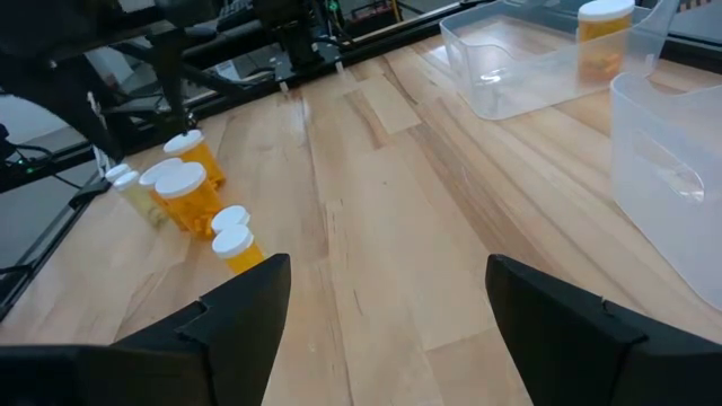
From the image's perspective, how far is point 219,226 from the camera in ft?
0.842

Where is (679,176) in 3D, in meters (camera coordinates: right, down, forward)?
(0.158, -0.014, 0.180)

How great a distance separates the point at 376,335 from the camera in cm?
22.5

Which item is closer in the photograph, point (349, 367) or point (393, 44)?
point (349, 367)

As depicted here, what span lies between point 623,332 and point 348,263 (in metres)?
0.227

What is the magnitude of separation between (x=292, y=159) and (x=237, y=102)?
30.6cm

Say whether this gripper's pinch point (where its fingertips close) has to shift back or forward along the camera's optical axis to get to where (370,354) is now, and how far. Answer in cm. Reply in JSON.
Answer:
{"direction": "forward", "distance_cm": 10.8}

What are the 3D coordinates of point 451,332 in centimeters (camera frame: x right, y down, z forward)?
(5.3, 7.4, 21.3)

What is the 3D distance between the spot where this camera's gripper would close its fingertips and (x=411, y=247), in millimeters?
169

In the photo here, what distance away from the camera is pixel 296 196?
378 millimetres

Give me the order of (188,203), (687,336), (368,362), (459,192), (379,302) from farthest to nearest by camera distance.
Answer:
1. (188,203)
2. (459,192)
3. (379,302)
4. (368,362)
5. (687,336)

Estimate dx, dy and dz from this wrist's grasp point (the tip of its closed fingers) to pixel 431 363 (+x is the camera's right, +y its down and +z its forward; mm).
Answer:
(29, 69, 92)

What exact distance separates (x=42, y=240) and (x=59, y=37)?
1.122ft

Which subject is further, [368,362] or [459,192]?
[459,192]

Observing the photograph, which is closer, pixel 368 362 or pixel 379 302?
pixel 368 362

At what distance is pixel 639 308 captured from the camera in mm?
192

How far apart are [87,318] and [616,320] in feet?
1.278

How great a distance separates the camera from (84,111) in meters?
0.291

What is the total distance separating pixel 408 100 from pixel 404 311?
0.322m

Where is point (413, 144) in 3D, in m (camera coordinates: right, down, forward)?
(0.057, -0.063, 0.390)

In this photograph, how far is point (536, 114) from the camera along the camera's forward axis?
1.208ft

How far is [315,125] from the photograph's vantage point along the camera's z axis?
19.97 inches

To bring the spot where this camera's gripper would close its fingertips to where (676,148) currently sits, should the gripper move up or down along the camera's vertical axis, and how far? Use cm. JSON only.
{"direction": "up", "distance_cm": 4.5}

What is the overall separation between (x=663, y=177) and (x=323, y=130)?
371mm

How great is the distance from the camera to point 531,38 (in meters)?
0.520

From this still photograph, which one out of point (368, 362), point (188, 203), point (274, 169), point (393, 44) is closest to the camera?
point (368, 362)

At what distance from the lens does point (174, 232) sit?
39.2 centimetres
